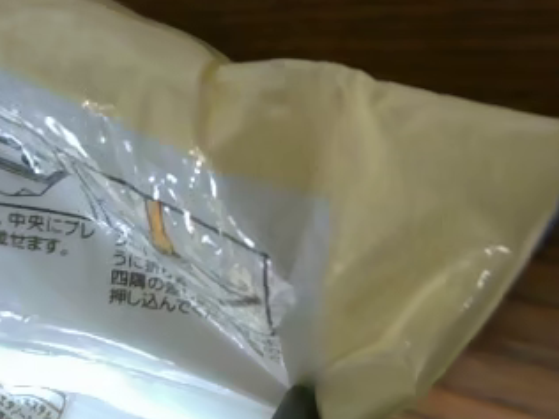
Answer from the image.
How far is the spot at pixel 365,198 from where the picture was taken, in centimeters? About 7.2 cm from the camera.
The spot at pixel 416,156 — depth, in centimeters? 6.8 cm from the camera.
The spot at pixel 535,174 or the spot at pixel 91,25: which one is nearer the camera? the spot at pixel 535,174
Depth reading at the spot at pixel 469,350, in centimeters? That's 8.5 cm.
